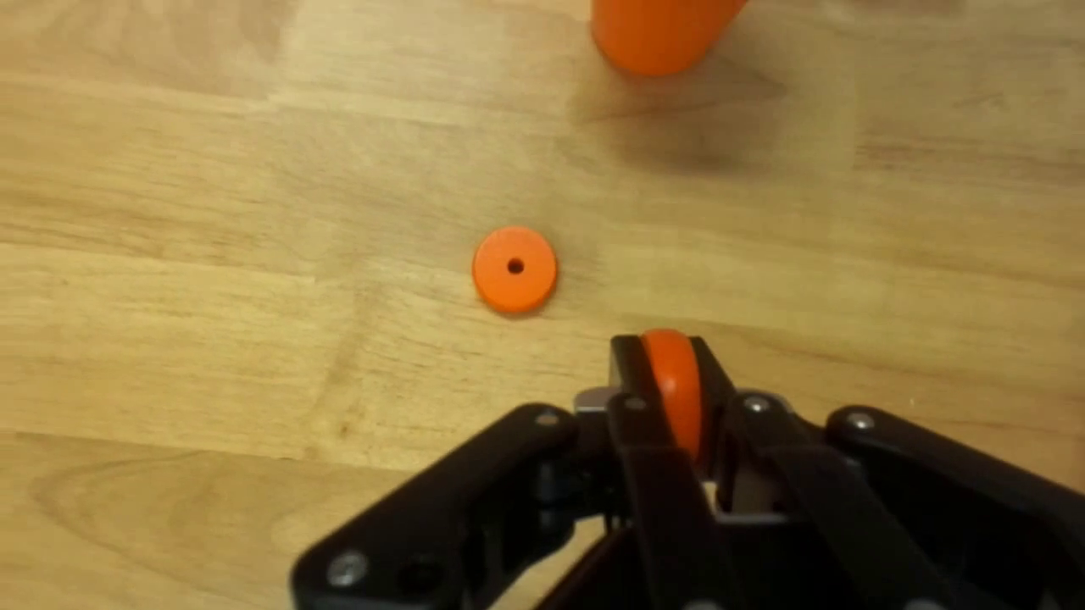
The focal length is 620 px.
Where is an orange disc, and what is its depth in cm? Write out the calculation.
Position in the image: (514, 268)
Opposite edges: (514, 226), (514, 312)
Size in pixels = 312 − 226 = 86 px
Real size ≈ 3.7 cm
Distance from the camera = focal length × real size ÷ size in pixels = 620 × 3.7 ÷ 86 = 26.7 cm
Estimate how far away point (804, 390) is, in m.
0.271
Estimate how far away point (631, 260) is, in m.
0.276
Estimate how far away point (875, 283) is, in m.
0.280
